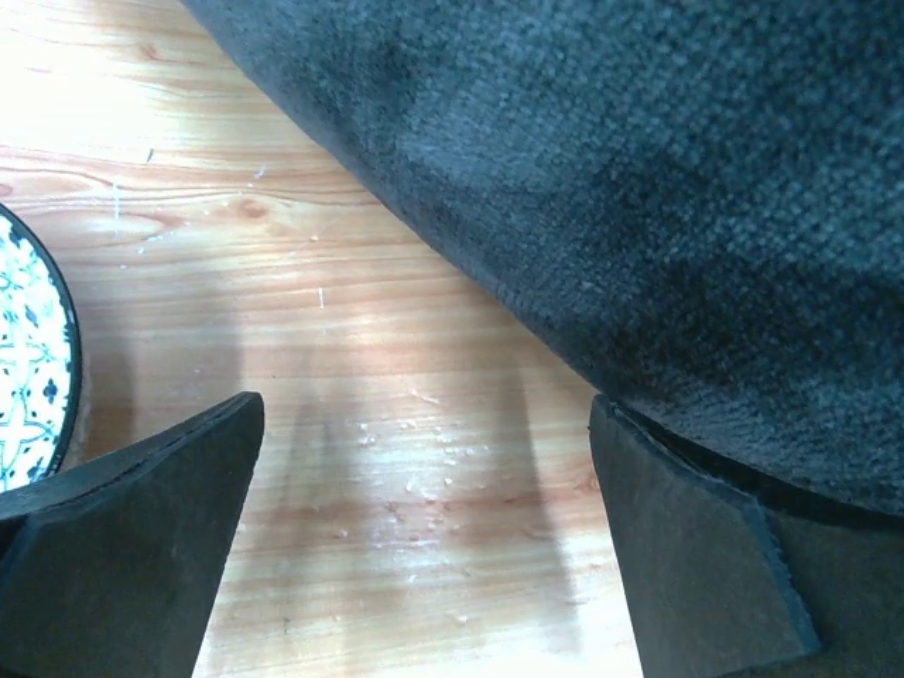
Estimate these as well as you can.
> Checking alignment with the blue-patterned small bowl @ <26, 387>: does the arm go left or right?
left
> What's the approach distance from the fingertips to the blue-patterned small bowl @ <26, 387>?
0.007 m
